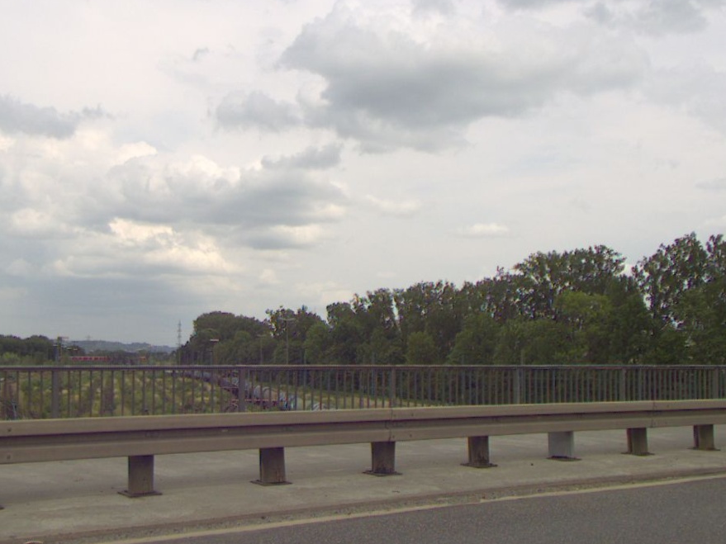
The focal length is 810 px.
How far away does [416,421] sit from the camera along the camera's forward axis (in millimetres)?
8035

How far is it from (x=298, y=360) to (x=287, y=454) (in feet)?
7.87

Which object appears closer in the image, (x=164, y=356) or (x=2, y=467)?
(x=2, y=467)

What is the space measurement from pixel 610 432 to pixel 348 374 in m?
3.75

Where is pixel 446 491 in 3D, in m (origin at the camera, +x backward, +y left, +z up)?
(-7.31, -0.72, -1.86)

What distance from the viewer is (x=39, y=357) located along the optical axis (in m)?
8.55

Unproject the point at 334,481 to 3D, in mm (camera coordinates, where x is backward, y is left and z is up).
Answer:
(-7143, 253, -1779)

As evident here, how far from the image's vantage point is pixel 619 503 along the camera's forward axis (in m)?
7.38

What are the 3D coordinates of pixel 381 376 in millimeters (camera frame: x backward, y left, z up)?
(-11709, -243, -1437)

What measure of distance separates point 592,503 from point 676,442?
421 cm

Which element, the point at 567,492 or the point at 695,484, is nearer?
the point at 567,492

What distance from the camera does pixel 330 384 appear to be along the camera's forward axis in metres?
11.2

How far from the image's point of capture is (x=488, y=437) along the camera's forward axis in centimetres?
1077

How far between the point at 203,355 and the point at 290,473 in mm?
3083

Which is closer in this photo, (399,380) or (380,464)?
(380,464)

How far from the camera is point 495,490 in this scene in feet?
24.6

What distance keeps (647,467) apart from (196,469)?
4906 millimetres

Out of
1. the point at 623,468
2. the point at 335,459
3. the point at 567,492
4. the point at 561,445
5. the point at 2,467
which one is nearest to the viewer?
the point at 2,467

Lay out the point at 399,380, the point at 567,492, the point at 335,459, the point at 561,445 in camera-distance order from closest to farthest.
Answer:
the point at 567,492 < the point at 335,459 < the point at 561,445 < the point at 399,380

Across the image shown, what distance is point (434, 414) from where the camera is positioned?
27.3ft

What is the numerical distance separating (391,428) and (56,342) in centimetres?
6095

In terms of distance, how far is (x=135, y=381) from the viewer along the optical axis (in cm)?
928

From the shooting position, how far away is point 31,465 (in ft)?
23.7
